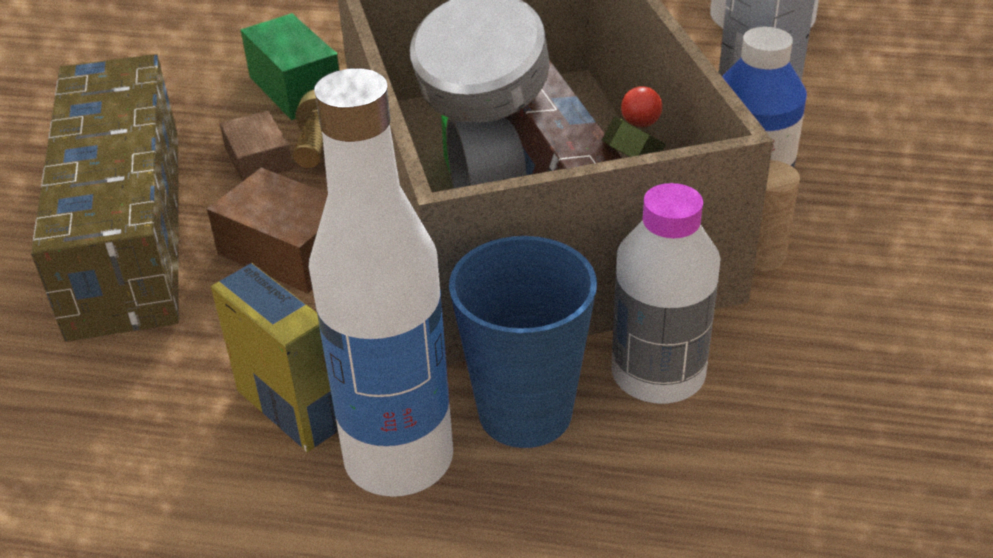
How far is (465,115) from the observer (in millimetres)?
713

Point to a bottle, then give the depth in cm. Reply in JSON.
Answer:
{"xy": [665, 298], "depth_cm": 59.9}

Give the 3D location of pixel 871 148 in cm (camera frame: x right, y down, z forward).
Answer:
(27.2, -9.5, 83.4)

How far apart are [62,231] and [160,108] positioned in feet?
0.500

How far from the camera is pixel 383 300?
0.516 metres

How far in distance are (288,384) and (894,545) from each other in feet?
1.041

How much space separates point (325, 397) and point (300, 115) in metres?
0.300

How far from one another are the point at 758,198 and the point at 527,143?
15.1 cm

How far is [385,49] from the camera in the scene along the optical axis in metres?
0.865

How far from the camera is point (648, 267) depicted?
596 mm

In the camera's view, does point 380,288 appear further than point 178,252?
No

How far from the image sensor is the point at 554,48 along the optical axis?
0.903 m

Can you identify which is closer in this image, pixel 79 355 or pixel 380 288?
pixel 380 288

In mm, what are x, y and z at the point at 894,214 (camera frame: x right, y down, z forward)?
(269, -44, 775)

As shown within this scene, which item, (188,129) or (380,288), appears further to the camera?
(188,129)

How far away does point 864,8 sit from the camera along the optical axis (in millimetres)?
993

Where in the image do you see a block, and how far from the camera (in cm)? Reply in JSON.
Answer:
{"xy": [287, 60], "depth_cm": 86.9}

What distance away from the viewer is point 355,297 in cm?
51.5

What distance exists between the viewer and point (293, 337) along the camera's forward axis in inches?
22.86
